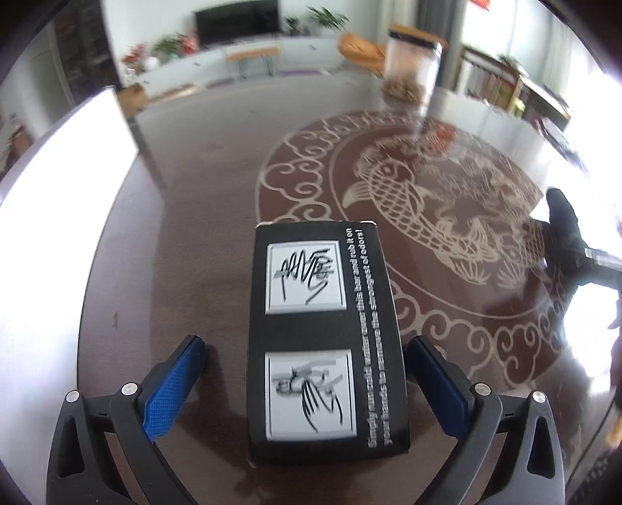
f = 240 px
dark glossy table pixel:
(202, 218)
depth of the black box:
8.8 centimetres
